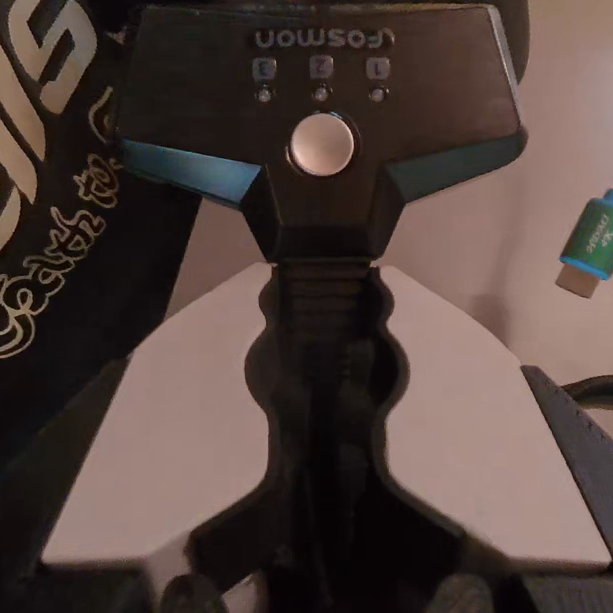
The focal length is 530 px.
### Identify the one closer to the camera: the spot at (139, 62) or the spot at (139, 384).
the spot at (139, 384)

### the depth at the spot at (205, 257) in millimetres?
237 mm

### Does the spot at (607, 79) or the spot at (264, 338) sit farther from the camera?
the spot at (607, 79)

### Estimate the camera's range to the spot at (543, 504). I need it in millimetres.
69 mm

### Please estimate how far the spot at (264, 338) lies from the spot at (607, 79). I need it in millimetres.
304 mm

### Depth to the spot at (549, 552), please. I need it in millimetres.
63 mm

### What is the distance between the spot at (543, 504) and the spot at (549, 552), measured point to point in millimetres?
7 mm

